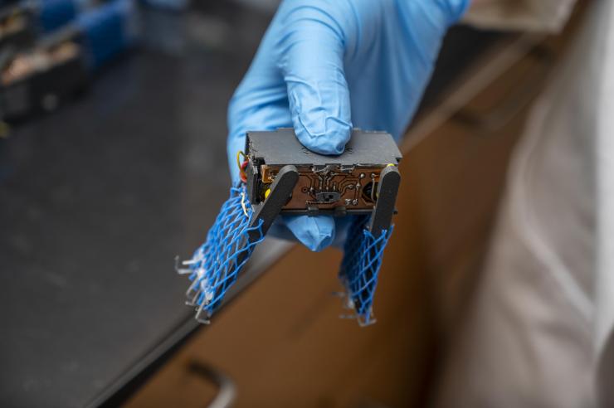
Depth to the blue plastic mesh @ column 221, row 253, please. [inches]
13.5 inches.
